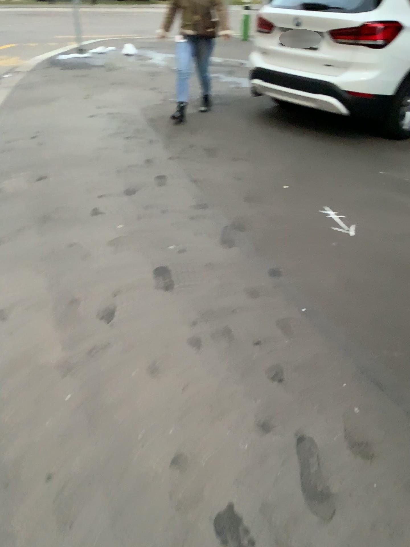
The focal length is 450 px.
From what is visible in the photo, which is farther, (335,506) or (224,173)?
(224,173)

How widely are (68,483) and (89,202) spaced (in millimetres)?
2081

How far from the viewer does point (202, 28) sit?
15.2ft

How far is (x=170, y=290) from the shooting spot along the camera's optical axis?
7.56ft

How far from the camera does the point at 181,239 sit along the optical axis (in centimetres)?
274

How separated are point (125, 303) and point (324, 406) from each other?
1.04 meters

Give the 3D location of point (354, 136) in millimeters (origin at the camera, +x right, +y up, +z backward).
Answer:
(1561, 1358, -4680)

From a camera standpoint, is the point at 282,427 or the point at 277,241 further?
the point at 277,241

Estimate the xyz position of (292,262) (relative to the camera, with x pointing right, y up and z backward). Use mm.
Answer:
(498, 27, -2539)

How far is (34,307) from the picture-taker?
2.18 m

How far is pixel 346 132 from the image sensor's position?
4.77 m

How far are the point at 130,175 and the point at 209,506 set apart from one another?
8.88 feet

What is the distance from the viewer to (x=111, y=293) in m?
2.28

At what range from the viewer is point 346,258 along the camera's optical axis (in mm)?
2584

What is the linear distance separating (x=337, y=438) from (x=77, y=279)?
4.87ft

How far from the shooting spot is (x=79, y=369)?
1.84 metres

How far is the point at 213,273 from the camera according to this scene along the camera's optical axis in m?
2.44

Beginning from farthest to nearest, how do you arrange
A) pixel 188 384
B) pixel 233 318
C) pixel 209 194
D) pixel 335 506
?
pixel 209 194 > pixel 233 318 > pixel 188 384 > pixel 335 506

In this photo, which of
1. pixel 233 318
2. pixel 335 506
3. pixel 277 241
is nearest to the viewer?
pixel 335 506

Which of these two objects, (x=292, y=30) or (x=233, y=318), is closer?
(x=233, y=318)

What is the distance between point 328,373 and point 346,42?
3422 mm

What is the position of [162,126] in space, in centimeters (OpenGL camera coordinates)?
(-44, 148, -472)

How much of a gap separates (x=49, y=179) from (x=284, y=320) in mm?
2281
